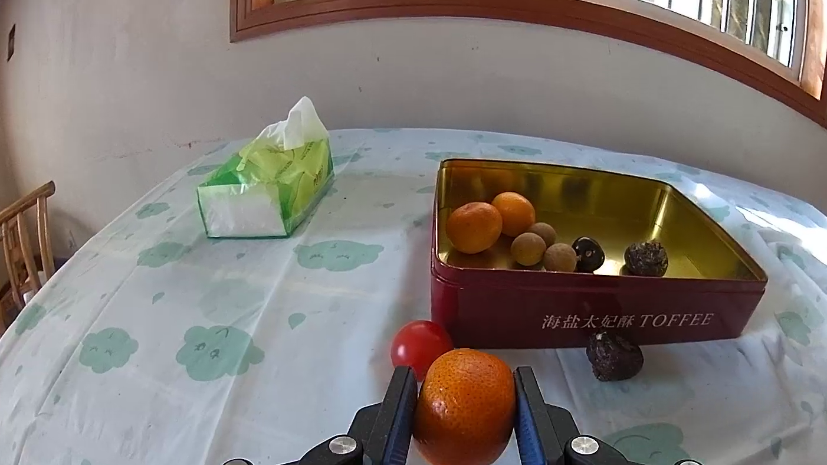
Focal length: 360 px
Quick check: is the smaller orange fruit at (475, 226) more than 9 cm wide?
no
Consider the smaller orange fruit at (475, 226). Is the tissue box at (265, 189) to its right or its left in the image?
left
